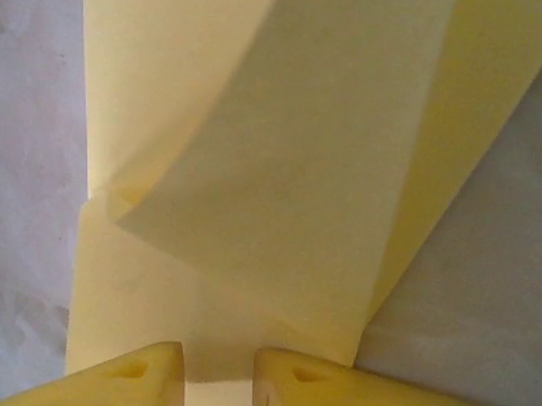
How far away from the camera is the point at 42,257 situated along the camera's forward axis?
12.7 centimetres

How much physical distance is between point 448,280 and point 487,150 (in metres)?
0.018

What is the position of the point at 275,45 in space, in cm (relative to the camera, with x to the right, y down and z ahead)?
(0.1, -2.1, 7.2)

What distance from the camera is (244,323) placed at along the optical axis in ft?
0.299

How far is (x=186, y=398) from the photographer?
0.103 m

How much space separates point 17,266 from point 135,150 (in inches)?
2.54

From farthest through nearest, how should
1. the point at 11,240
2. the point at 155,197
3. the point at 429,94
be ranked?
the point at 11,240 → the point at 155,197 → the point at 429,94

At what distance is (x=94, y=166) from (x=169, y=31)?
34mm

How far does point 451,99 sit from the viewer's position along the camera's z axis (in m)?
0.062

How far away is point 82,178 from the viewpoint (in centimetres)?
10.8

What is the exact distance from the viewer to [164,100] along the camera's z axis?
8.6 cm

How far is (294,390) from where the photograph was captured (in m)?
0.076

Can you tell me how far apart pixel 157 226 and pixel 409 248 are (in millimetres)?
44

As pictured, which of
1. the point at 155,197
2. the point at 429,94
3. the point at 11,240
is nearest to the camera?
the point at 429,94

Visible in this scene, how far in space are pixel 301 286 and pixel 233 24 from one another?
0.129 feet

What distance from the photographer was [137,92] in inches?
3.51

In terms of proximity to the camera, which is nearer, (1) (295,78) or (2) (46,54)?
(1) (295,78)

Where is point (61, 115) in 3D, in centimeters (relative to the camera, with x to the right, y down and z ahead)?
(-4.2, -1.7, 10.5)

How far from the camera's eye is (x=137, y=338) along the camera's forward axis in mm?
109

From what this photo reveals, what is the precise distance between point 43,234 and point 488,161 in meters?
0.099

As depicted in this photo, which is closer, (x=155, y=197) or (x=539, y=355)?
(x=539, y=355)

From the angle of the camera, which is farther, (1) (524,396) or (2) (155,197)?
(2) (155,197)

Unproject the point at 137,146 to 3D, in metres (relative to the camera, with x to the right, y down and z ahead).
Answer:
(-0.023, -0.010, 0.093)
